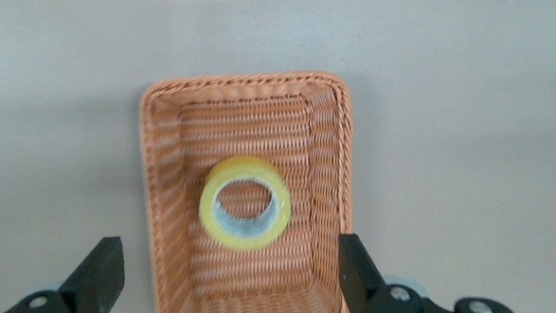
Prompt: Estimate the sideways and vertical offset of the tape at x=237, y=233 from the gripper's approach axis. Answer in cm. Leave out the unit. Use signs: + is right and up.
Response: [-0.9, -13.2]

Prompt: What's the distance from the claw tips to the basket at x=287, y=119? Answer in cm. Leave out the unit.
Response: 33.2

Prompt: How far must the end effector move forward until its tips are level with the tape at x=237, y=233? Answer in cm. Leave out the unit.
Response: 28.4

